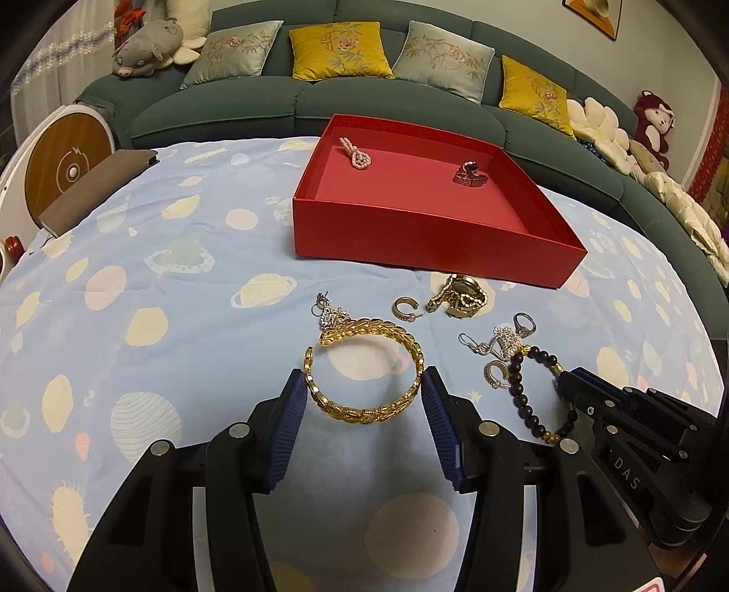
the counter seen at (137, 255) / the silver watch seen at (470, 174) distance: 0.398 metres
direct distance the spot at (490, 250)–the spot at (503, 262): 0.020 metres
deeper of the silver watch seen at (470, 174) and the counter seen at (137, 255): the silver watch
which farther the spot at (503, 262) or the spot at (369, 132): the spot at (369, 132)
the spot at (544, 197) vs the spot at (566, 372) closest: the spot at (566, 372)
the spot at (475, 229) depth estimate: 0.177 metres
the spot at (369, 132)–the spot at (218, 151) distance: 0.217 metres
